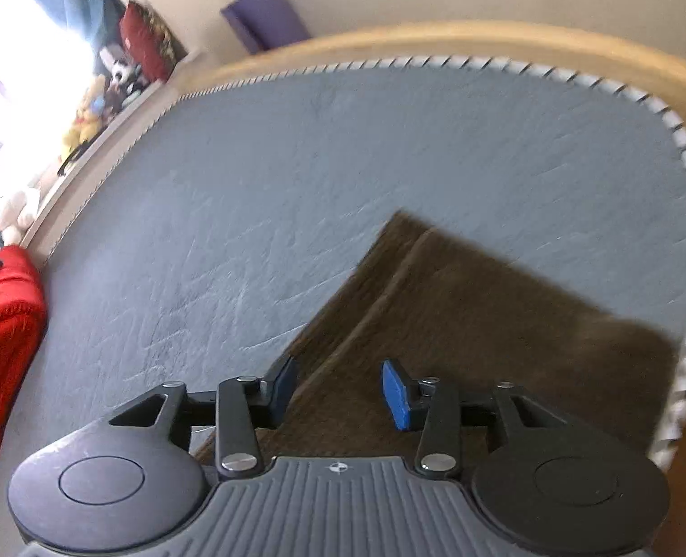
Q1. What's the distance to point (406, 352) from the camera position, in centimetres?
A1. 18.0

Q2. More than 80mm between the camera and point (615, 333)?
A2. yes

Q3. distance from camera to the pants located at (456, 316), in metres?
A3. 0.181

